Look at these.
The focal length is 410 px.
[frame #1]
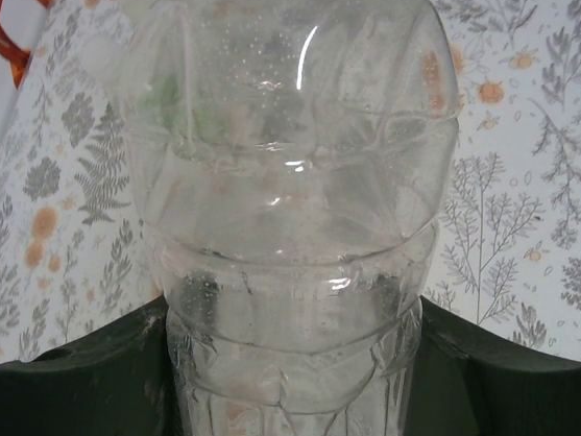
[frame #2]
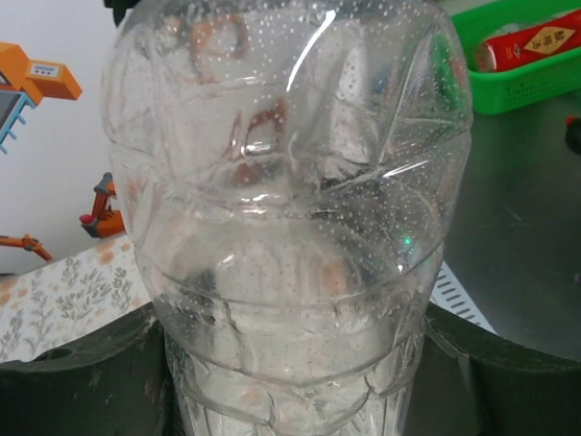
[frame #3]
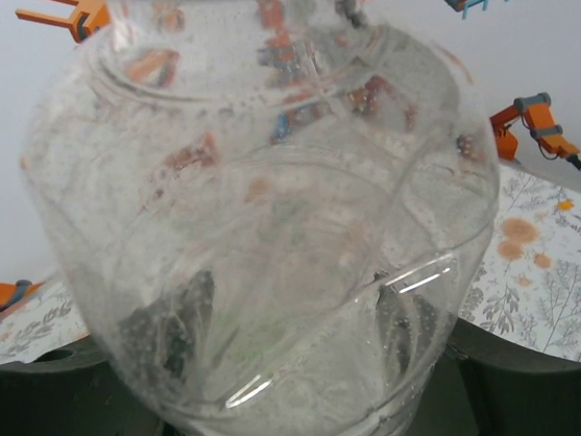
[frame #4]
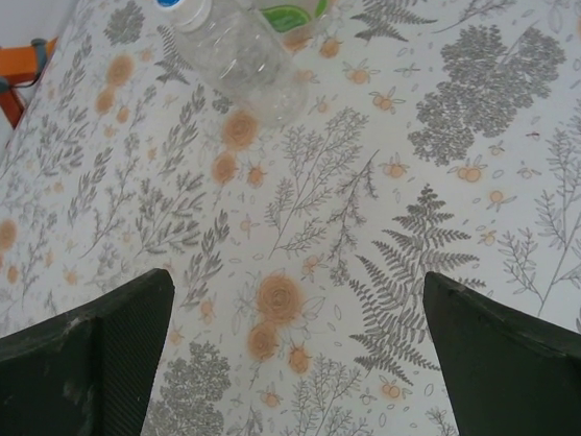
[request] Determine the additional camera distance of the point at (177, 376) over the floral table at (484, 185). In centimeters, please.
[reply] 8.5 centimetres
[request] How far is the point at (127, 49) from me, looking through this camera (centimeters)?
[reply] 49.4 centimetres
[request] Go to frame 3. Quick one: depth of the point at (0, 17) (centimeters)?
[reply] 45.6 centimetres
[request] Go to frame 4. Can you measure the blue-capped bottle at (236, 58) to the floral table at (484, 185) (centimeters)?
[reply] 21.1 centimetres
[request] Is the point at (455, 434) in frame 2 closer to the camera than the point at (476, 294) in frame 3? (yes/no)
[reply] yes
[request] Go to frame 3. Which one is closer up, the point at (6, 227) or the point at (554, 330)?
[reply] the point at (554, 330)
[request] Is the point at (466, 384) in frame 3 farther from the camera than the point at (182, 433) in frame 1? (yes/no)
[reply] no
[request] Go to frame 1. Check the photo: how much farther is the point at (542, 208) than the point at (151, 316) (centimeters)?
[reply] 22.5 centimetres
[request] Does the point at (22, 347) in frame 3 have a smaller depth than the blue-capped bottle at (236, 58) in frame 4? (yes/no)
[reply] no
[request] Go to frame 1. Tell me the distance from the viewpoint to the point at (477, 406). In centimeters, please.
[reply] 6.8 centimetres
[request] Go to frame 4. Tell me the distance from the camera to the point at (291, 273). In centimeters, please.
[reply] 37.0 centimetres
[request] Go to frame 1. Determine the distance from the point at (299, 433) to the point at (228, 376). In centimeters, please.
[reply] 2.2 centimetres
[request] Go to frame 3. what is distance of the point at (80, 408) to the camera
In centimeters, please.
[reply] 6.0 centimetres
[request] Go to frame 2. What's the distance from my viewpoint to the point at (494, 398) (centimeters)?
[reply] 6.3 centimetres
